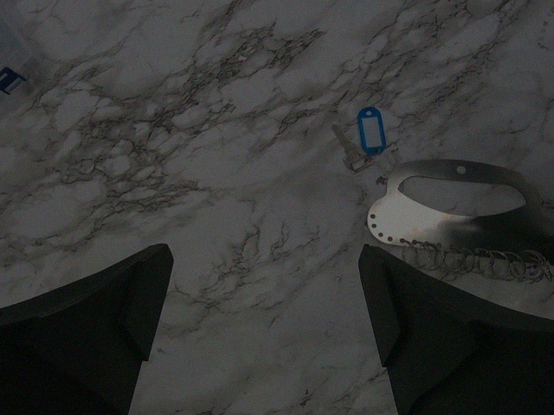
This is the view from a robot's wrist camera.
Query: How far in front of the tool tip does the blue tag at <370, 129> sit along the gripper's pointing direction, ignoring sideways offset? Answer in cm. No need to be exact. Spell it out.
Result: Eighteen centimetres
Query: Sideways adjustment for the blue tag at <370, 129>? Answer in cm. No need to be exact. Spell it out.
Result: Right nine centimetres
